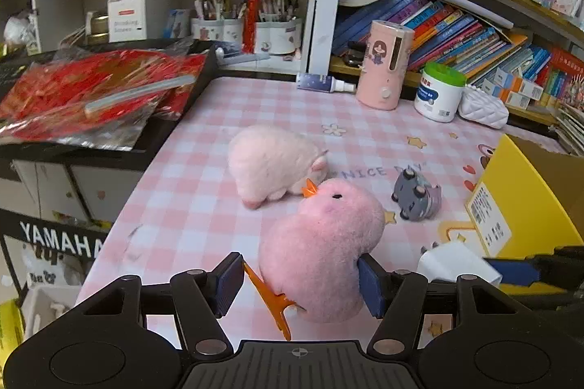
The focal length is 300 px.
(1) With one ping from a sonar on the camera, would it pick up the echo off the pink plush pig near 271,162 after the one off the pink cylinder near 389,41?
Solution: no
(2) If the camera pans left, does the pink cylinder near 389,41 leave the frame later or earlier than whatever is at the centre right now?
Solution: earlier
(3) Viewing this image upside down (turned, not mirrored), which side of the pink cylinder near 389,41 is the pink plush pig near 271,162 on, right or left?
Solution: right
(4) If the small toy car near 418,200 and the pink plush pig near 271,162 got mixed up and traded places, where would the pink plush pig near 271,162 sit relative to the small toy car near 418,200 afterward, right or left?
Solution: right
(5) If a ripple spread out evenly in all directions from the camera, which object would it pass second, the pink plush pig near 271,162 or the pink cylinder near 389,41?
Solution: the pink cylinder
